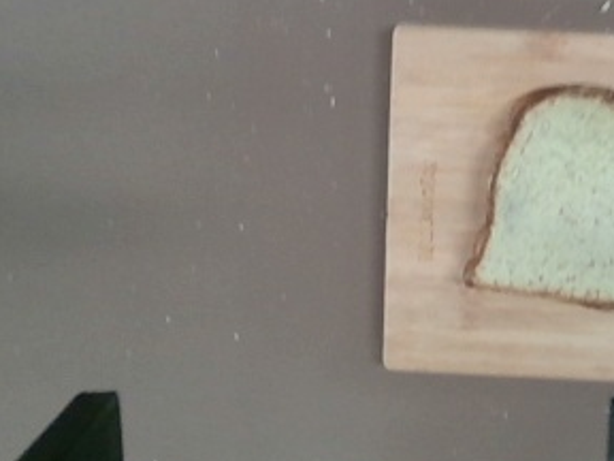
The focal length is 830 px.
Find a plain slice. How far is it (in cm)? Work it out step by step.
Location: (576, 193)
Opposite edges: (551, 295), (597, 89)
Size in pixels = √((597 − 551)² + (295 − 89)²) = 211 px
True size ≈ 13.9 cm
Depth = focal length × true size ÷ size in pixels = 830 × 13.9 ÷ 211 = 54.7 cm
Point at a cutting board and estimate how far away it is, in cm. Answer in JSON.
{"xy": [457, 82], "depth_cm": 52.1}
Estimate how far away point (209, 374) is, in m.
0.593
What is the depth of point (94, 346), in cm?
59.0
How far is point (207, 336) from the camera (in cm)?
58.5
